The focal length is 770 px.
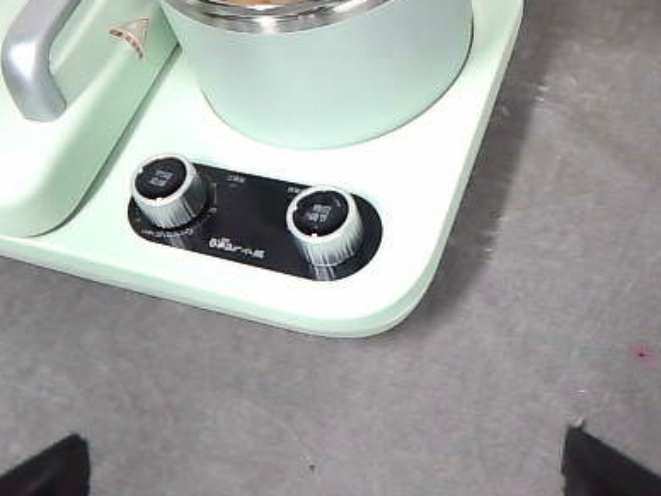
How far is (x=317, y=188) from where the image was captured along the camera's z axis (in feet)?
1.189

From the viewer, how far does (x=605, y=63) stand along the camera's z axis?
1.518 feet

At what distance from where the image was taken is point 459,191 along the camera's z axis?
0.379 metres

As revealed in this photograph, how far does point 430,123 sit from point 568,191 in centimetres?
9.0

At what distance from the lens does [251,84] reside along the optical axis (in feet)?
1.203

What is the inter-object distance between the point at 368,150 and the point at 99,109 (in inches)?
5.62

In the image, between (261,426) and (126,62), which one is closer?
(261,426)

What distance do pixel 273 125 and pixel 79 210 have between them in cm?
11.1

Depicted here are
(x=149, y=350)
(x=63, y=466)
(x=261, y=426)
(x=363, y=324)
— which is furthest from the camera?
(x=149, y=350)

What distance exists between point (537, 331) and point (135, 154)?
230mm

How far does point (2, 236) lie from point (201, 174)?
0.109 metres

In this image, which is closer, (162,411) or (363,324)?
(363,324)

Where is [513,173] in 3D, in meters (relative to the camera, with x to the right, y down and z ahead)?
(0.102, -0.042, 0.432)

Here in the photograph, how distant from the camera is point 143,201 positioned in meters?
0.374

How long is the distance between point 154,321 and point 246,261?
8.7 cm

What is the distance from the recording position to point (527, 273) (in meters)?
0.397

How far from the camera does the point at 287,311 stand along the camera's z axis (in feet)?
1.159

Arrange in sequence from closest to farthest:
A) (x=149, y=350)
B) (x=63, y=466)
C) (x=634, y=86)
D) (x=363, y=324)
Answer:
(x=63, y=466), (x=363, y=324), (x=149, y=350), (x=634, y=86)

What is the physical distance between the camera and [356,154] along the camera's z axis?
390 millimetres

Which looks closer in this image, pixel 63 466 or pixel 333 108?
pixel 63 466

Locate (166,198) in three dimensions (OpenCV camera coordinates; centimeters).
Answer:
(-7.9, -2.4, 37.1)

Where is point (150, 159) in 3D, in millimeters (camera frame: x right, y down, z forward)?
(-90, -44, 386)

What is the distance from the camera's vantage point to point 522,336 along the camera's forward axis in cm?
37.9
